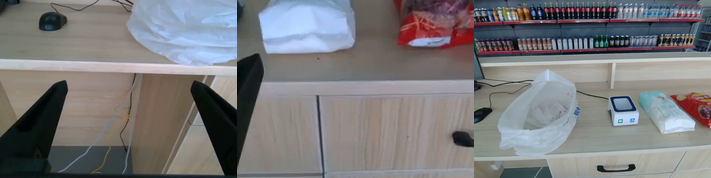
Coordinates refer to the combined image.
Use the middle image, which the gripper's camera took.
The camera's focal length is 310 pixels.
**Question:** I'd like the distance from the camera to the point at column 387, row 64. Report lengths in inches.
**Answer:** 13.3 inches from the camera.

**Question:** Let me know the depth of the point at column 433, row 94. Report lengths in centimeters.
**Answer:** Somewhere near 31.7 centimeters.

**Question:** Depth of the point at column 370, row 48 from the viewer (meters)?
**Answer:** Looks like 0.366 meters.

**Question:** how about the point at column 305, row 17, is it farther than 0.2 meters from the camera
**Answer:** Yes

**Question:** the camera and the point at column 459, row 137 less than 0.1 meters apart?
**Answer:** No

